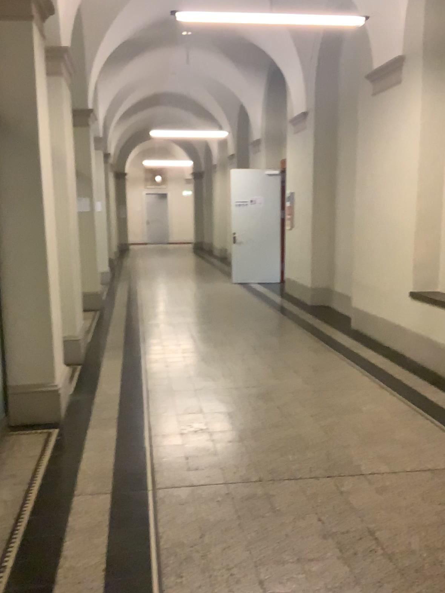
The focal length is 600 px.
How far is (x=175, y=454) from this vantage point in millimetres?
3759

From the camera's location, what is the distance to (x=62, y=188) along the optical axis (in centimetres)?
486

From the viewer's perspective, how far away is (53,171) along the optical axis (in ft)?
15.3

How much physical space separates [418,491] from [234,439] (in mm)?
1224

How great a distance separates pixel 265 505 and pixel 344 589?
0.76 m

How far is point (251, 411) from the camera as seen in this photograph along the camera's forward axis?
4497 millimetres

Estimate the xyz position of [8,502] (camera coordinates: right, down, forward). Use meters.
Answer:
(-1.13, 1.08, 3.16)

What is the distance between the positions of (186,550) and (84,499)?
759 millimetres

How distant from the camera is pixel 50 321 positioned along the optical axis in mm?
4523

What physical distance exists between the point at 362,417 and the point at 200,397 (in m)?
1.26

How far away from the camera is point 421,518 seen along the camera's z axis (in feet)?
9.67

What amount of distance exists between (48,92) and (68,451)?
2599 mm

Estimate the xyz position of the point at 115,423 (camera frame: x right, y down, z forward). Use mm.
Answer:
(-761, 906, 4300)

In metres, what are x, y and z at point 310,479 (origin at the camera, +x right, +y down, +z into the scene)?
(0.50, 1.04, 3.40)

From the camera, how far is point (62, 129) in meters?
4.86

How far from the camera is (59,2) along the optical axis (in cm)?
501

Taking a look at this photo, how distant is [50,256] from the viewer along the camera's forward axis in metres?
4.54
